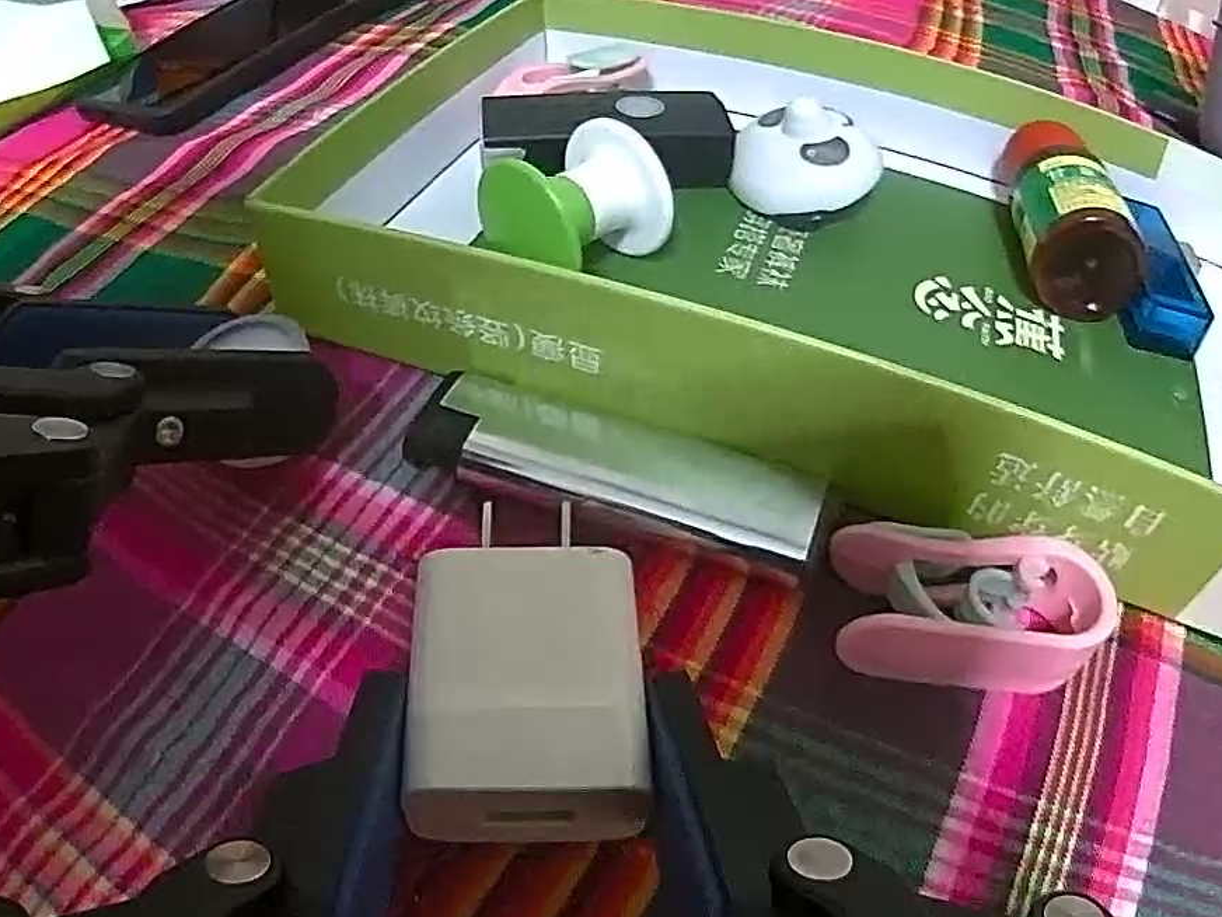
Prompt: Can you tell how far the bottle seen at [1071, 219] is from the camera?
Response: 16.2 cm

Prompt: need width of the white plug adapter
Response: 3.1 cm

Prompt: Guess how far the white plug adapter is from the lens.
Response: 11.0 cm

